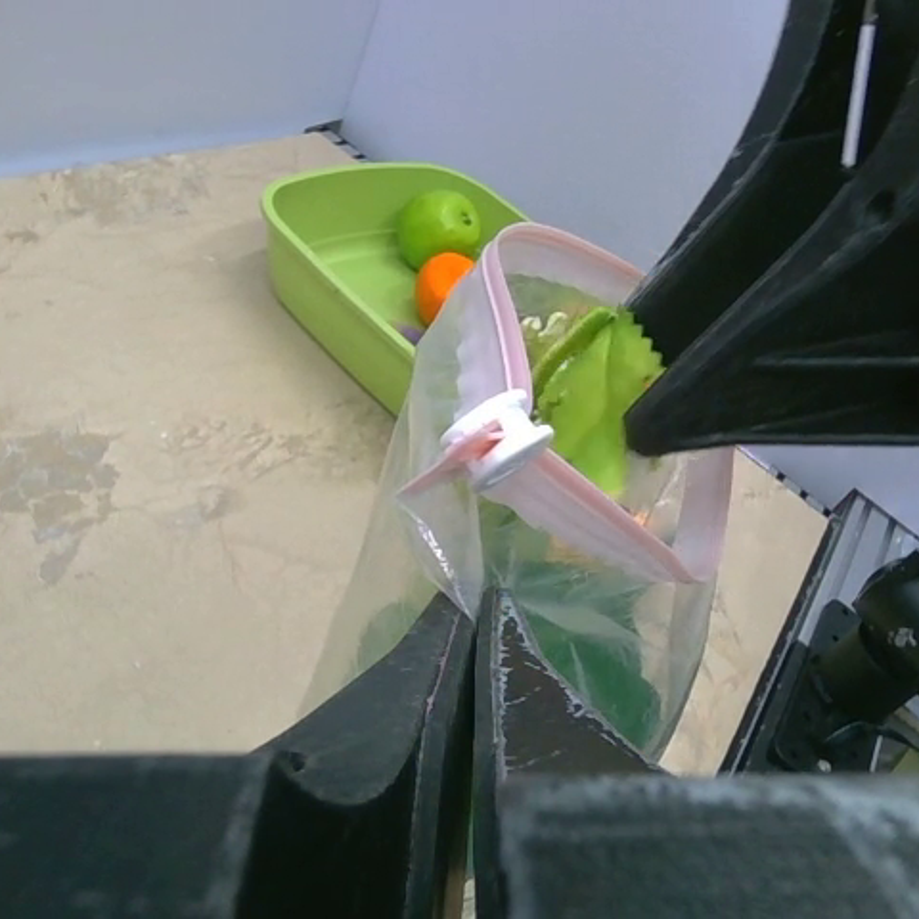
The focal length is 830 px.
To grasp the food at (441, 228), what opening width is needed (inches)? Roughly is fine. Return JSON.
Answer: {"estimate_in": 3}
